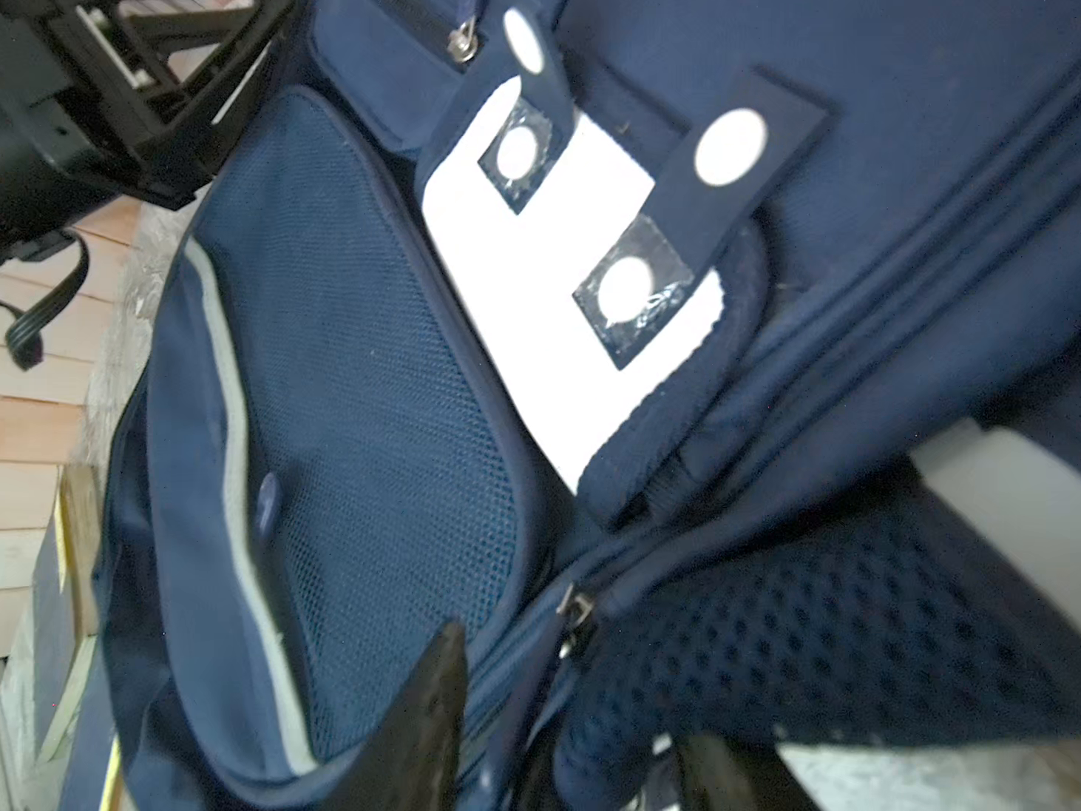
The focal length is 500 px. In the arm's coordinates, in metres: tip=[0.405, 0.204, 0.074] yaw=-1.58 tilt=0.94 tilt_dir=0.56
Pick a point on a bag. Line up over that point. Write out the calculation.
Bag: at (594, 282)
Spot straight below the gripper: (562, 639)
Offset right in the image ≈ 0.008 m
Offset up in the image ≈ 0.068 m
Image right, in the arm's axes = (cos(yaw), sin(yaw)) = (cos(-1.58), sin(-1.58)) = (-0.009, -1.000)
Image up, in the arm's axes = (-sin(yaw), cos(yaw)) = (1.000, -0.009)
Move = offset right · image right + offset up · image up = 0.008 · (-0.009, -1.000) + 0.068 · (1.000, -0.009) = (0.068, -0.009) m
Target = tip + move = (0.405, 0.204) + (0.068, -0.009) = (0.473, 0.195) m
Distance to move = √(0.068² + (-0.009)²) = 0.069 m
Lined up already (within 0.02 m)? 0.069 ≥ 0.02, so no
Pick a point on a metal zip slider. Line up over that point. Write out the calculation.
Metal zip slider: at (461, 32)
Spot straight below the gripper: (562, 639)
Offset right in the image ≈ -0.036 m
Offset up in the image ≈ 0.161 m
Image right, in the arm's axes = (cos(yaw), sin(yaw)) = (cos(-1.58), sin(-1.58)) = (-0.009, -1.000)
Image up, in the arm's axes = (-sin(yaw), cos(yaw)) = (1.000, -0.009)
Move = offset right · image right + offset up · image up = -0.036 · (-0.009, -1.000) + 0.161 · (1.000, -0.009) = (0.161, 0.035) m
Target = tip + move = (0.405, 0.204) + (0.161, 0.035) = (0.566, 0.239) m
Distance to move = √(0.161² + 0.035²) = 0.165 m
Lined up already (within 0.02 m)? 0.165 ≥ 0.02, so no
